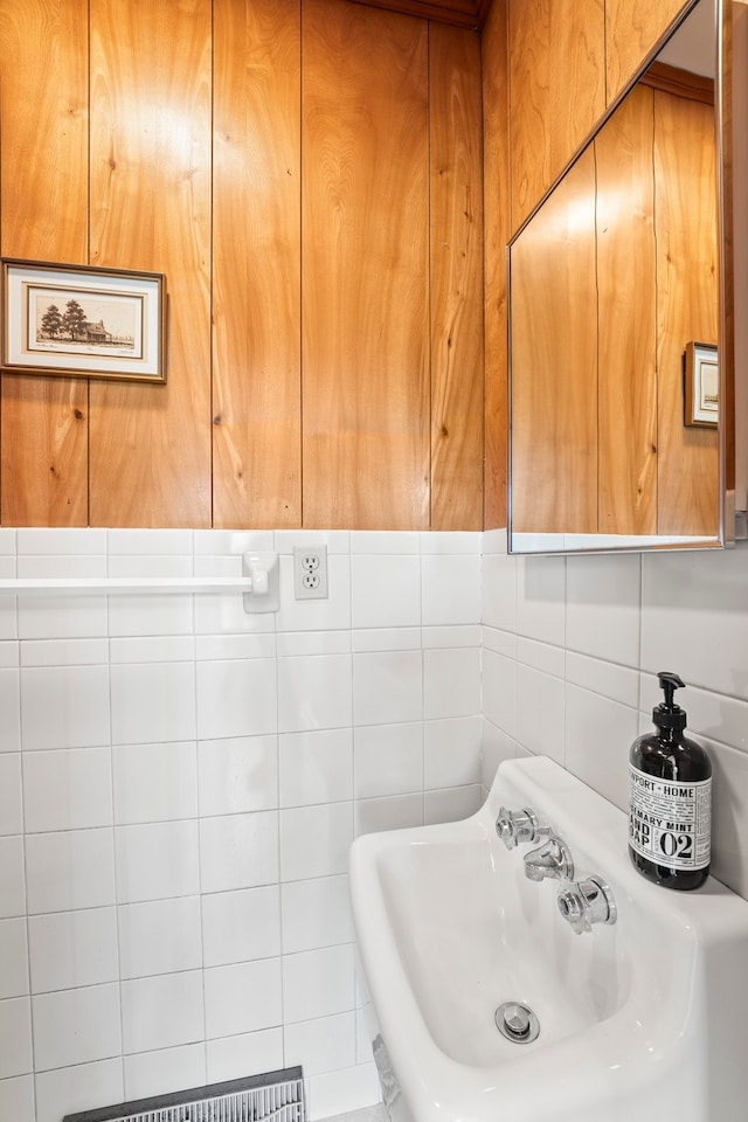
Prompt: From this vantage point, how far off is the black soap dispenser? Roughly is fine.
Response: Depth: 588mm.

Prompt: camera to the soap bottle label distance pls
Roughly is fine.
Response: Maybe 590mm.

Prompt: depth check: point x=683, y=642 vs point x=465, y=925, which is farther
Response: My answer is point x=465, y=925.

Prompt: Would point x=685, y=569 be more than 500mm from the camera in this shot? (yes/no)
Response: yes

Prompt: At what distance from the camera does point x=580, y=900 appear? Roughly is fine.
Response: About 652mm from the camera.

Prompt: how far is point x=683, y=642 from the black soap dispenser at x=669, y=800 in real life
Roughly is fine.
Response: ~165mm

